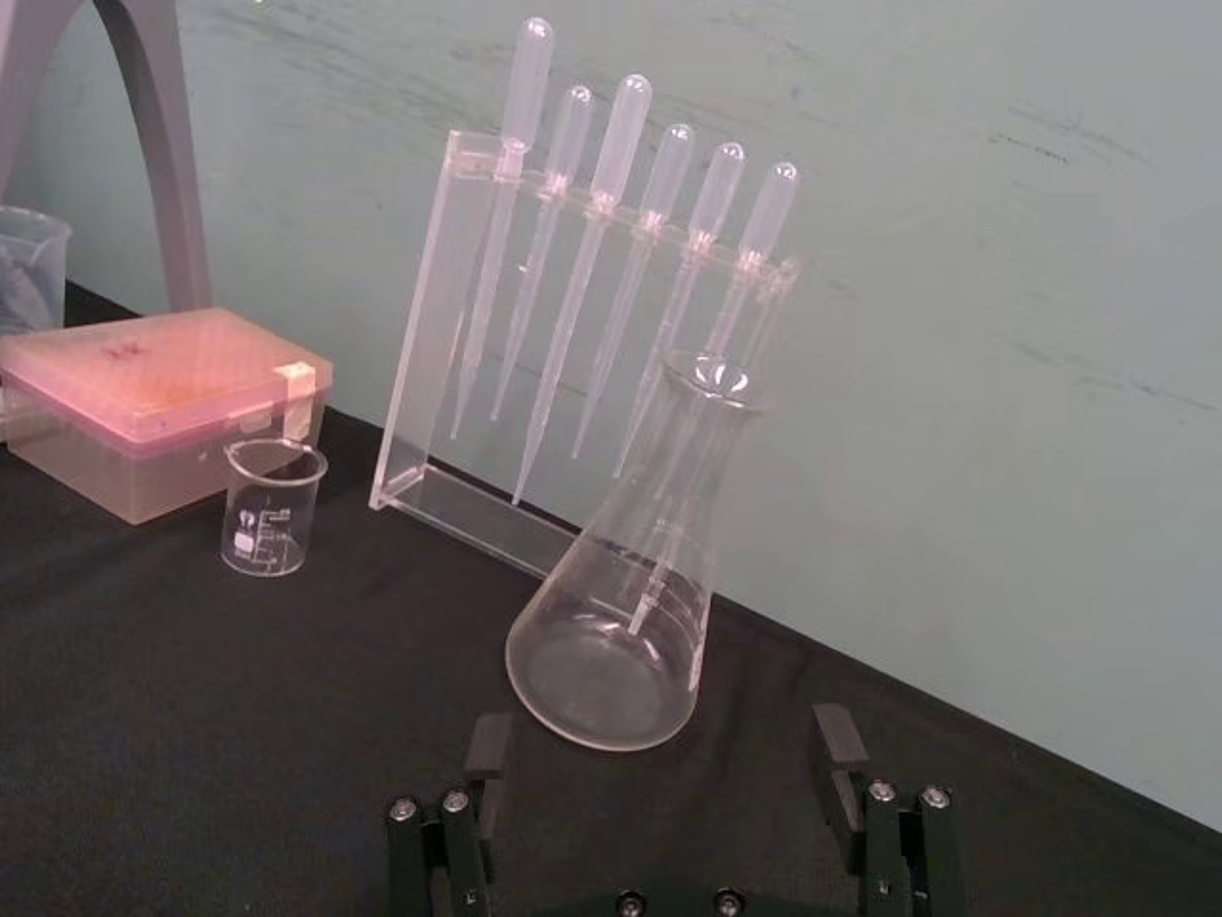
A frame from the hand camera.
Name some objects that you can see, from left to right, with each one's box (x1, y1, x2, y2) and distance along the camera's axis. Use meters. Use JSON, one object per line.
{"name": "clear plastic container", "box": [0, 309, 332, 523], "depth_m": 0.303}
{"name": "gray plastic stand", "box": [0, 0, 212, 311], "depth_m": 0.324}
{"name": "small glass beaker", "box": [221, 437, 327, 577], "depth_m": 0.301}
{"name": "clear plastic pipette", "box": [451, 17, 554, 437], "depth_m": 0.303}
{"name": "clear plastic pipette", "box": [491, 86, 592, 420], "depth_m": 0.316}
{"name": "clear glass erlenmeyer flask", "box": [506, 353, 762, 751], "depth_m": 0.328}
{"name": "clear plastic pipette", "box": [514, 75, 651, 504], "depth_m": 0.308}
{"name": "clear plastic pipette", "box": [571, 124, 693, 458], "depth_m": 0.318}
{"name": "clear plastic pipette", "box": [615, 141, 747, 478], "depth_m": 0.313}
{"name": "clear plastic pipette", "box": [705, 162, 800, 353], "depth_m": 0.308}

